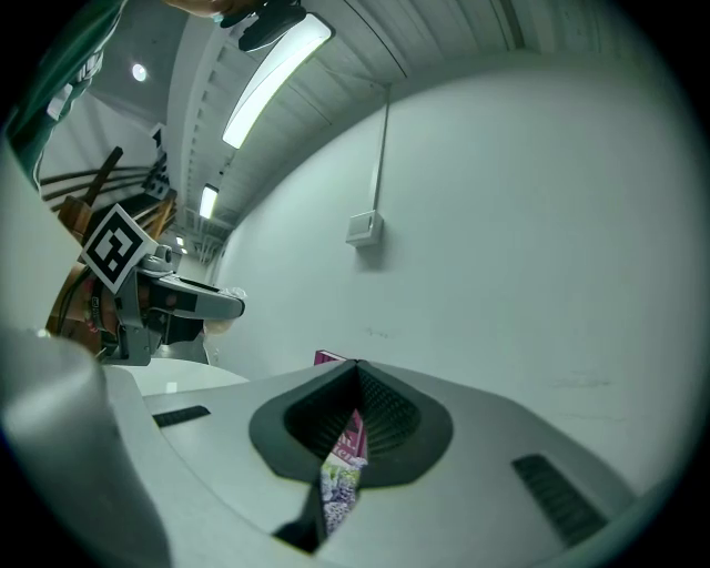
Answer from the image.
**Give me the range from the camera to the spot at pixel column 412, row 146.
A) 74.8 cm
B) 45.0 cm**
B) 45.0 cm

**How far away does the spot at pixel column 214, row 303 sit from the point where this was shot?
A) 43.0 cm
B) 25.1 cm
C) 14.6 cm**
C) 14.6 cm

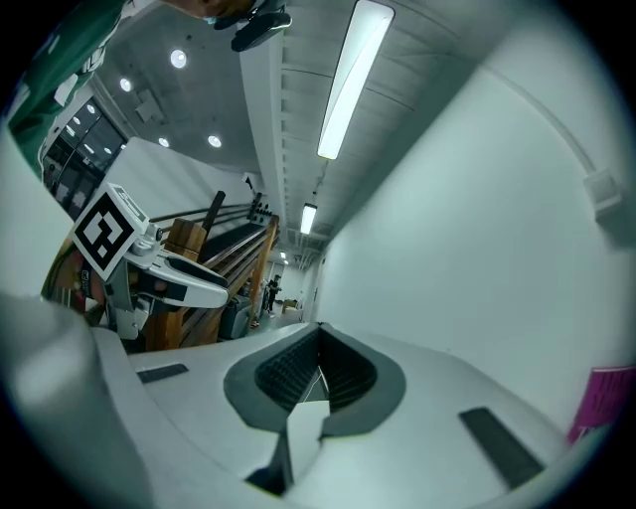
**Give me the range from the camera to the spot at pixel column 349, row 302.
A) 642.8 cm
B) 143.7 cm
C) 304.0 cm
D) 68.0 cm**
B) 143.7 cm

**How far away does the spot at pixel column 409, row 123 sit from the point where this was shot?
A) 88.6 cm
B) 41.6 cm**
A) 88.6 cm

